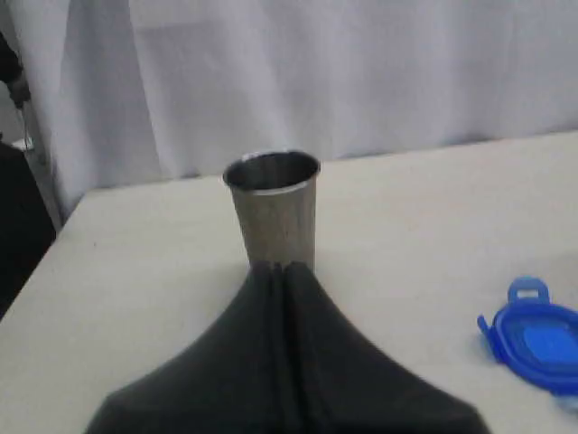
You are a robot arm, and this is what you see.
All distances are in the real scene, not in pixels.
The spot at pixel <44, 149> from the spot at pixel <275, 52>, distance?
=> roughly 14.6 inches
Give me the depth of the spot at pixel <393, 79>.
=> roughly 26.2 inches
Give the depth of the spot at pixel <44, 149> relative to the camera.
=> roughly 26.2 inches
